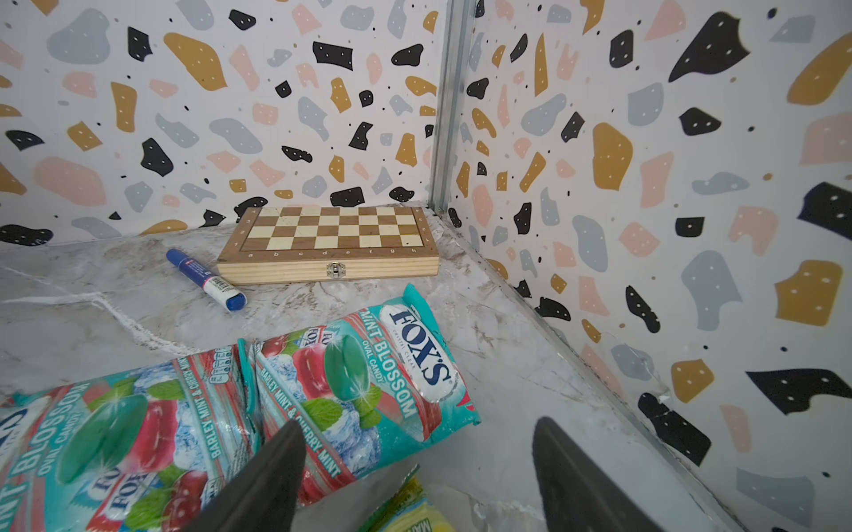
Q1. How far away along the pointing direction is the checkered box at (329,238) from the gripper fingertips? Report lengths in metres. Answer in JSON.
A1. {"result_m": 0.274}

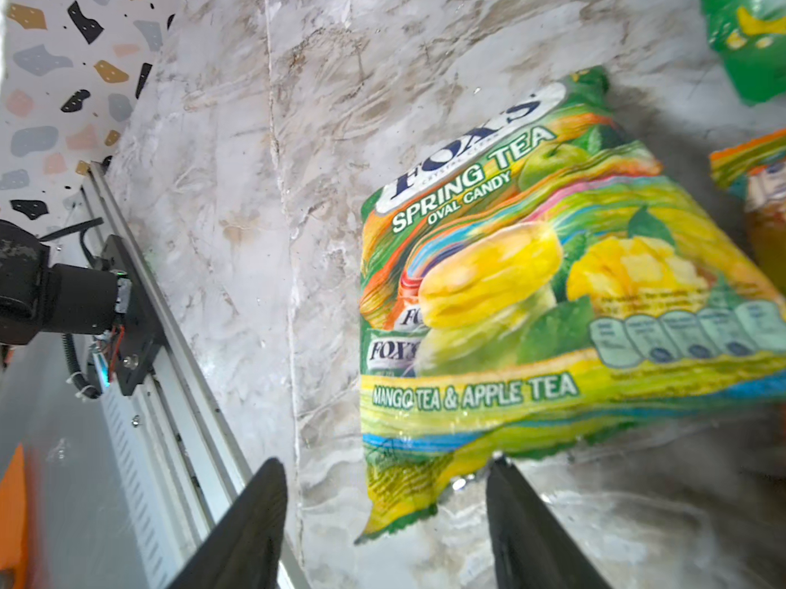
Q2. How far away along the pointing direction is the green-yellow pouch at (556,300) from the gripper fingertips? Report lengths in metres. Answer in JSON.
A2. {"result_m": 0.028}

